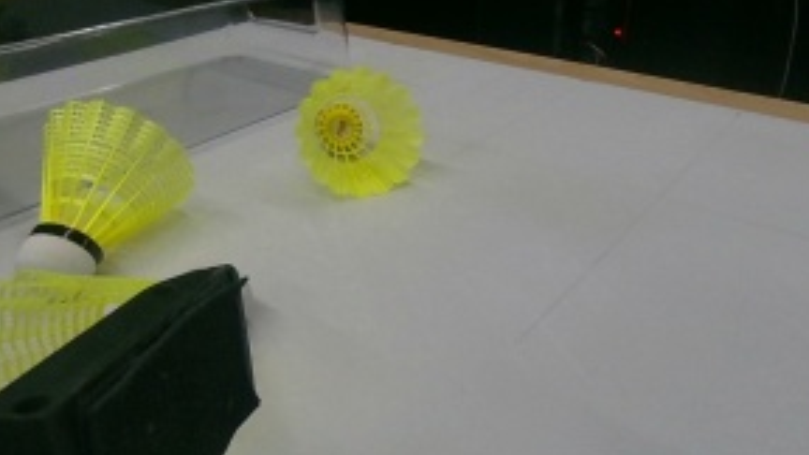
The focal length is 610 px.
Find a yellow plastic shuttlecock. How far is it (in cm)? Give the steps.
Location: (358, 130)
Endpoints: (359, 68), (359, 195)
Apparent size = 195 - 68 = 127 px
Real size ≈ 6.3 cm
Distance from the camera = focal length * real size / apparent size = 610 * 6.3 / 127 = 30.3 cm
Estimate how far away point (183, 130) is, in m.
0.354
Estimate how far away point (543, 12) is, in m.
1.605
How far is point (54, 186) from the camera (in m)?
0.247
